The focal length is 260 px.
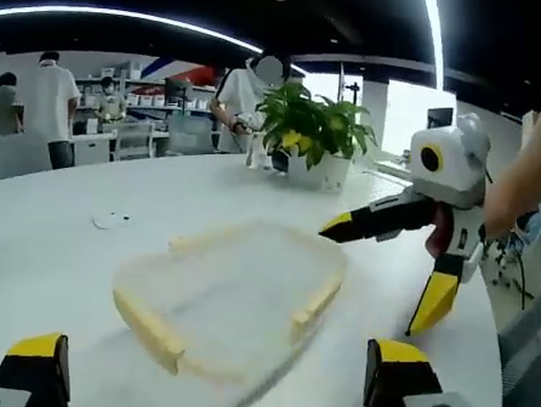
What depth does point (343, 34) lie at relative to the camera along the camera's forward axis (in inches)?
156.72

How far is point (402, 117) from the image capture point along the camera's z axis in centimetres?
491.4

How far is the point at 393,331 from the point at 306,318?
0.543ft

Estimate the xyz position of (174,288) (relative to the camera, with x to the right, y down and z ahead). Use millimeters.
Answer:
(-97, 87, 239)

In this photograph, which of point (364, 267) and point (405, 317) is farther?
point (364, 267)

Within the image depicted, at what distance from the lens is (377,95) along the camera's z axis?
200.62 inches

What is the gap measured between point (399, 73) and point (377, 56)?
31.93 inches

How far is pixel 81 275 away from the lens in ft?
0.71

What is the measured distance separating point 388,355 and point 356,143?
76.1 centimetres

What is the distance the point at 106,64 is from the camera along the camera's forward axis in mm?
3912

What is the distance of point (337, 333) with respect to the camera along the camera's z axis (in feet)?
0.71

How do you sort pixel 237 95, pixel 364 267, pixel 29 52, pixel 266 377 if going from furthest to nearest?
1. pixel 29 52
2. pixel 237 95
3. pixel 364 267
4. pixel 266 377

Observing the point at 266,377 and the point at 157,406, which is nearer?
the point at 157,406

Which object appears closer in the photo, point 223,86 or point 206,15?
point 223,86

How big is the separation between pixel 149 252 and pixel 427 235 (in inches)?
24.35

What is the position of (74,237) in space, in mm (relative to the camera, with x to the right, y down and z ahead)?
(-277, 46, 287)

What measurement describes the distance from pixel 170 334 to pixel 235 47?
618.4cm

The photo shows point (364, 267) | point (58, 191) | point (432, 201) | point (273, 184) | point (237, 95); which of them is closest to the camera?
point (432, 201)

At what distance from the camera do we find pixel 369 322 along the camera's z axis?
0.777ft

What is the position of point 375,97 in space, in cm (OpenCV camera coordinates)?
(245.8, -236.4, 513.6)

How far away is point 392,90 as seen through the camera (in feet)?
16.09

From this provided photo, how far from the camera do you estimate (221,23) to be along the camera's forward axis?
12.232 ft

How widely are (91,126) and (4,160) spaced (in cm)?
367.3
